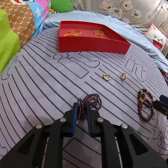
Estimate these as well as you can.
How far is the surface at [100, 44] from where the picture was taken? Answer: about 20.8cm
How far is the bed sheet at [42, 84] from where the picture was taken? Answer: about 14.1cm
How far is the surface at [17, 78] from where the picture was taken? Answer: about 13.5cm
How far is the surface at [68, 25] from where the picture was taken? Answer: about 31.6cm
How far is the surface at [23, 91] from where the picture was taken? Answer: about 12.4cm
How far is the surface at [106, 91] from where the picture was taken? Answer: about 15.6cm
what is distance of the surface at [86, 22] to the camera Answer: about 32.1cm
